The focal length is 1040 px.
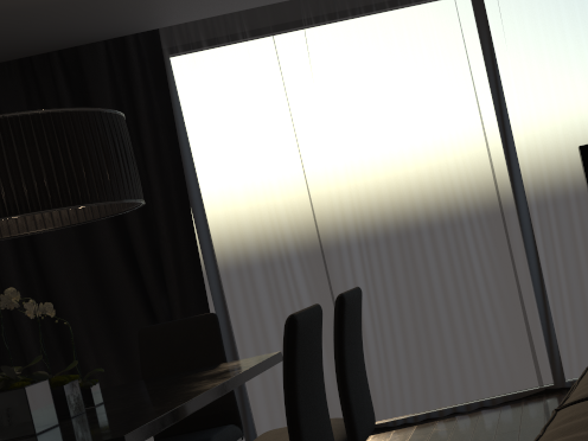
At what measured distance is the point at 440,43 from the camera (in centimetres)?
614

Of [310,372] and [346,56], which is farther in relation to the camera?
[346,56]

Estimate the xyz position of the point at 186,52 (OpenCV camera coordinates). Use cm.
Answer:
(-61, -98, 643)

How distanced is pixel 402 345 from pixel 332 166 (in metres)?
1.14

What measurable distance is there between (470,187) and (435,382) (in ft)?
3.88

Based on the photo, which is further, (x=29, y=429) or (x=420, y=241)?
(x=420, y=241)

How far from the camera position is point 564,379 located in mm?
6065

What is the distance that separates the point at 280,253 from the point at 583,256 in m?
1.82

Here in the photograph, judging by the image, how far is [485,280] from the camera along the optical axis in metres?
6.09

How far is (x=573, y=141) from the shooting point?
6055mm

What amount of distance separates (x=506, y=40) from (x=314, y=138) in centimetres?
128

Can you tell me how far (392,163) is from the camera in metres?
6.20

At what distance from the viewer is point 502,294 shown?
20.1 ft

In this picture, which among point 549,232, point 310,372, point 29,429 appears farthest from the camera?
point 549,232

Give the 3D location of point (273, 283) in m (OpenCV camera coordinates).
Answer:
(-0.12, 0.38, 6.32)

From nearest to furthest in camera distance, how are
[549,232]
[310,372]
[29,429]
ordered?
[310,372] → [29,429] → [549,232]

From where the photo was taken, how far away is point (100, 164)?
3.48 meters

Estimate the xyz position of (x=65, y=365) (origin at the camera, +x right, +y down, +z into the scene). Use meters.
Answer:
(-1.30, 0.85, 6.34)

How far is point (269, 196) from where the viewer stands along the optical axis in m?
6.30

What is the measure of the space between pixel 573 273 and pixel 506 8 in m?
1.62

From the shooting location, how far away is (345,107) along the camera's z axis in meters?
6.27

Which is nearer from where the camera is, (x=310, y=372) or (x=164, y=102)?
(x=310, y=372)

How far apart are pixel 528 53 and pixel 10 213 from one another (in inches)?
147
